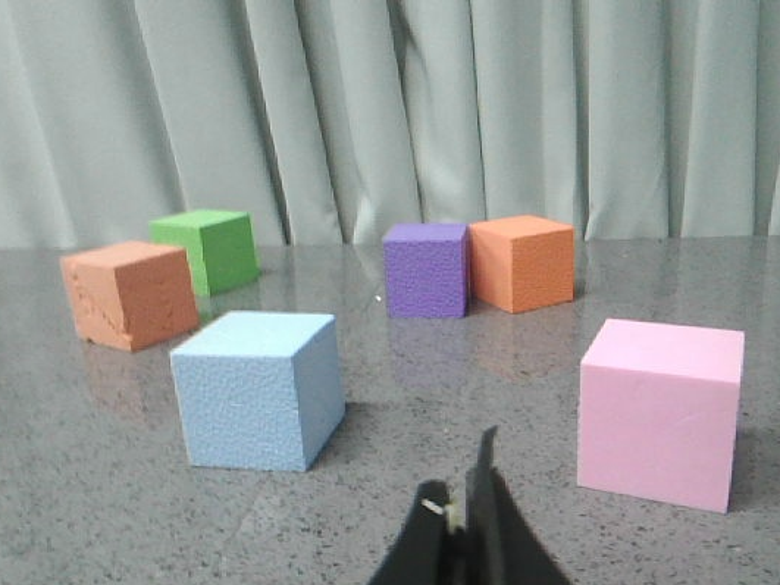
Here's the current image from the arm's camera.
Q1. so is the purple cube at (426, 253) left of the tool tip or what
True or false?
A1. True.

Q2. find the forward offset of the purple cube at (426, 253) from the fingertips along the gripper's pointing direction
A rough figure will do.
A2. 42 cm.

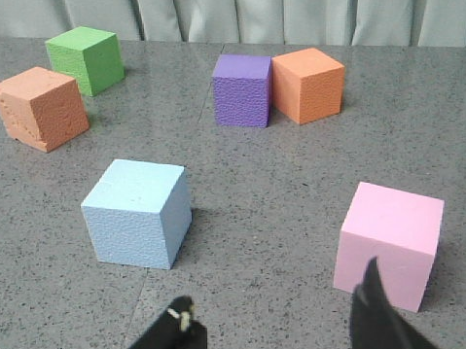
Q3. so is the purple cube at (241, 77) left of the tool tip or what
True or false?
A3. True.

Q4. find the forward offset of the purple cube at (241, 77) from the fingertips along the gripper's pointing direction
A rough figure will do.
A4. 42 cm.

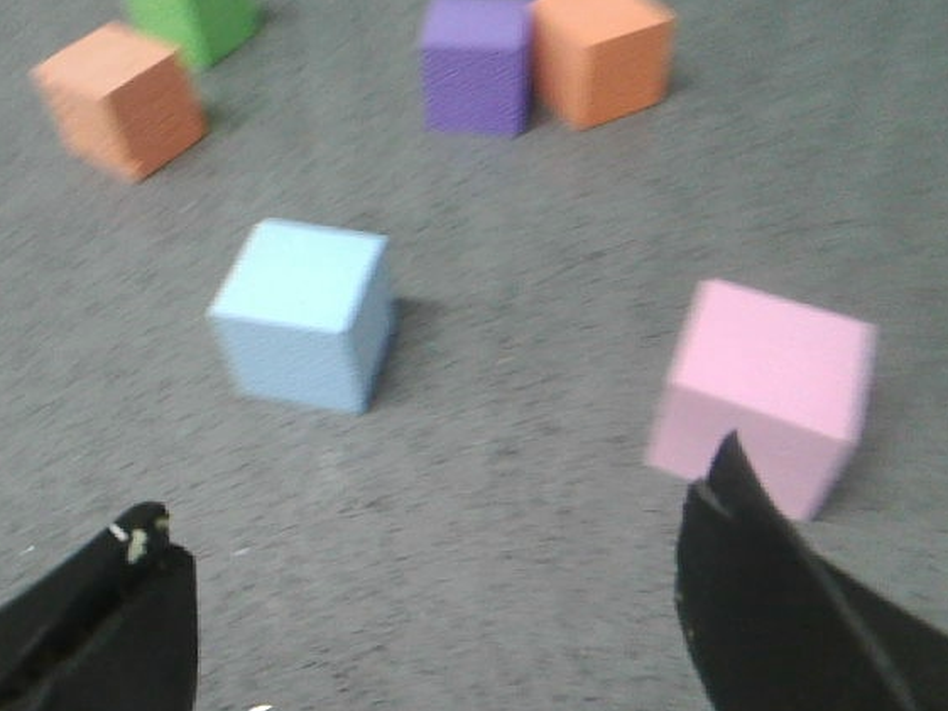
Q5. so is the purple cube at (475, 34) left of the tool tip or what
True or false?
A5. False.

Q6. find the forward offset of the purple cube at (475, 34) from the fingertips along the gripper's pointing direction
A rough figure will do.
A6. 41 cm.

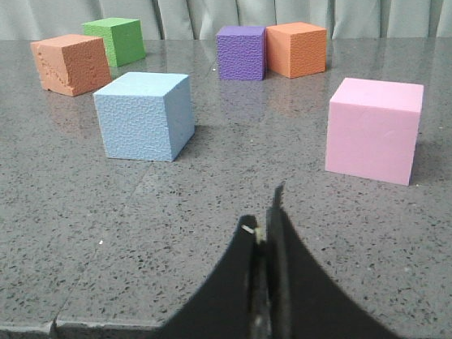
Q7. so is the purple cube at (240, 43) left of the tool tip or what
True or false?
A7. True.

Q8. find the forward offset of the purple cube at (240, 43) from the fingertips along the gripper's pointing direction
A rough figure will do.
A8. 42 cm.

